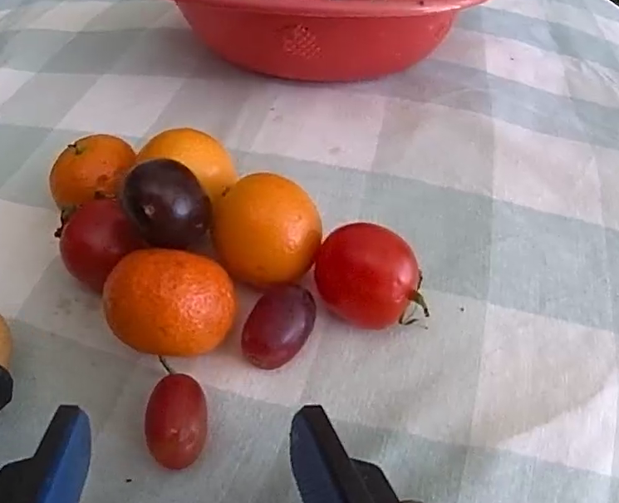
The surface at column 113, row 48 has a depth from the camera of 28.9 cm.
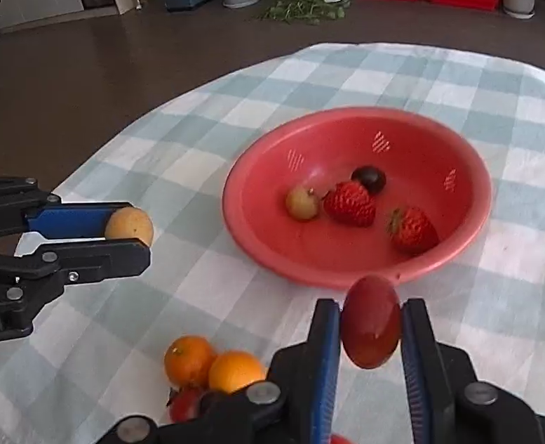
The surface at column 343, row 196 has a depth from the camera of 33.6 cm.
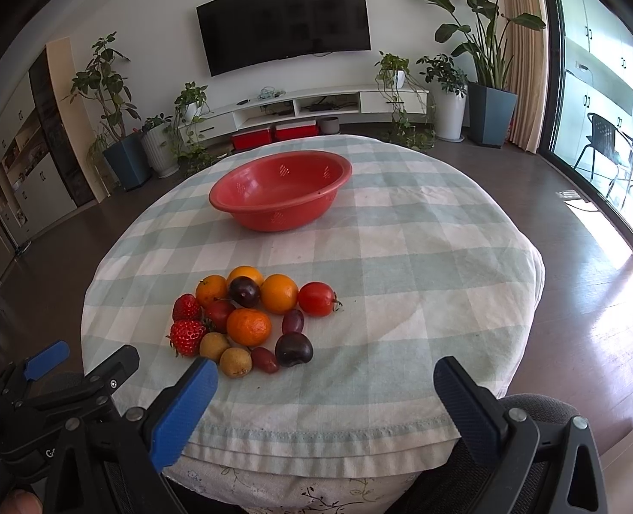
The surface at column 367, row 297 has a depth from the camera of 24.8 cm.
